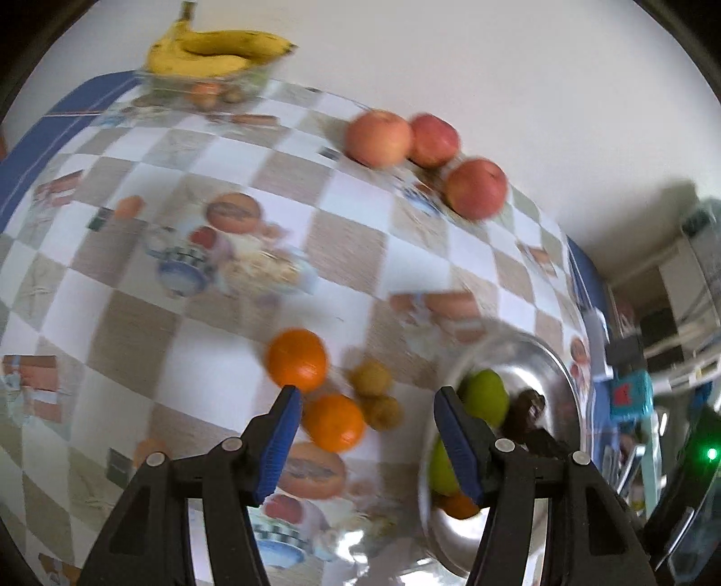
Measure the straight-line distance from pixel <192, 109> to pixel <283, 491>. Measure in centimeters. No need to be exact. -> 40 cm
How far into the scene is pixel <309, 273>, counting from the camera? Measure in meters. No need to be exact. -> 0.20 m
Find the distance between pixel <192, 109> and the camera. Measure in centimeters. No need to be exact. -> 22 cm
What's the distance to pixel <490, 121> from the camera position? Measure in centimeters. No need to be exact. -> 31 cm
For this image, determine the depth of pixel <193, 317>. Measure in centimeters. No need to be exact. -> 16 cm
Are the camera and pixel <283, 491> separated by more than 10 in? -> Nope
